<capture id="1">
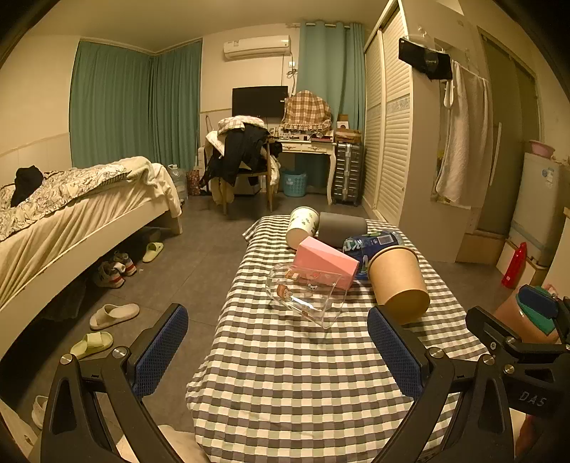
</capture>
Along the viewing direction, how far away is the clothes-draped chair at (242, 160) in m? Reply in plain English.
I'd say 1.63 m.
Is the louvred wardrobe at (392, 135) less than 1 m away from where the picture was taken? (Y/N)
N.
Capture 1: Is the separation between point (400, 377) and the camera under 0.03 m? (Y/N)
N.
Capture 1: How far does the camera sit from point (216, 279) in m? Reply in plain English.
Roughly 1.19 m.
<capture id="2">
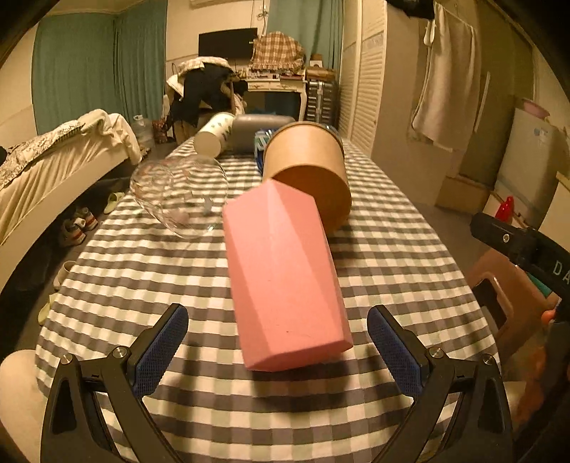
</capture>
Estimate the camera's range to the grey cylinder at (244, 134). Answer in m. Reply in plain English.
The grey cylinder at (244, 134) sits about 0.32 m away.
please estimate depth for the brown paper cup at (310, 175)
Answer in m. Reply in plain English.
Estimated at 0.15 m.
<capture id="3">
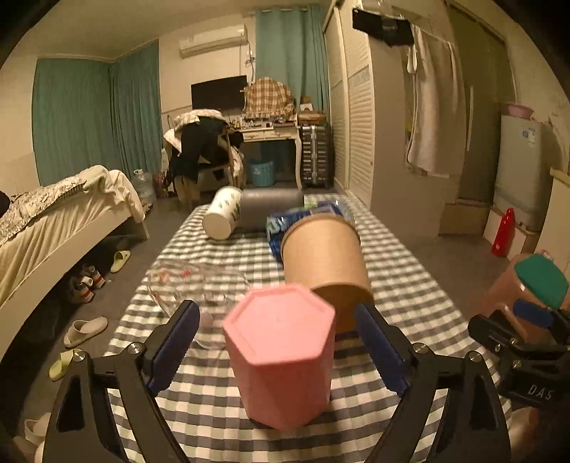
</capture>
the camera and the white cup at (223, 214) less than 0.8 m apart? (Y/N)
Y.
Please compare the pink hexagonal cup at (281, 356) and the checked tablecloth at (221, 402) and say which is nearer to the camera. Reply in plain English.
I'd say the pink hexagonal cup.
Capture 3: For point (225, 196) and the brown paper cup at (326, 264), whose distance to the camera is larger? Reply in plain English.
The farther one is point (225, 196).
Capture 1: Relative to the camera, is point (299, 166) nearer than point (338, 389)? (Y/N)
N.
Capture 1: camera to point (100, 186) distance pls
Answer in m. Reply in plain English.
Maybe 0.84 m.
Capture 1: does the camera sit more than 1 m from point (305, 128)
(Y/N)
Y.
